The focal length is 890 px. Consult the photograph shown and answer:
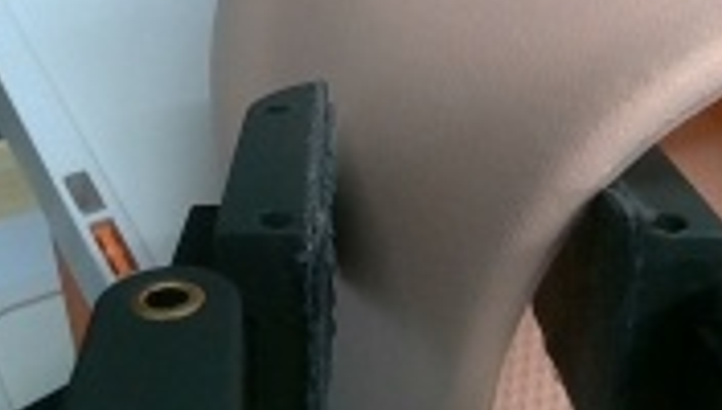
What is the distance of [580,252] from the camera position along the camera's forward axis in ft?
0.271

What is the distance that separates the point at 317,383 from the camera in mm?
81

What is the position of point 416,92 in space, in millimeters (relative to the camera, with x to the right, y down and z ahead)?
(6, -12, 91)

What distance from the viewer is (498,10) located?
3.50 inches

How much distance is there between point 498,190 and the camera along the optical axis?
0.080 m

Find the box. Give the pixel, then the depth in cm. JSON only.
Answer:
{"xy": [79, 47], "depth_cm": 18.5}

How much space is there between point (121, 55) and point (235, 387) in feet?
0.459

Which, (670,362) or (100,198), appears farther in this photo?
(100,198)

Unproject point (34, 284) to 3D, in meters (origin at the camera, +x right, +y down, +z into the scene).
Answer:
(-0.120, 0.029, 0.331)

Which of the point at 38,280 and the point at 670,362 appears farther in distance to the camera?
the point at 38,280

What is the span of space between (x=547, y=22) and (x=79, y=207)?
0.334 ft

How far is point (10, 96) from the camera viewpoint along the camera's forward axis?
0.555ft

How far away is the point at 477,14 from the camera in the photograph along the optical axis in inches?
3.56

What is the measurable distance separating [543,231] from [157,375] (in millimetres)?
35

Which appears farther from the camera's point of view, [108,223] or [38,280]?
[38,280]

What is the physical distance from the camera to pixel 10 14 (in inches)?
7.32

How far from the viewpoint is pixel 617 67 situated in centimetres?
7.8

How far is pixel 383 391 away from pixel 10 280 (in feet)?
0.910
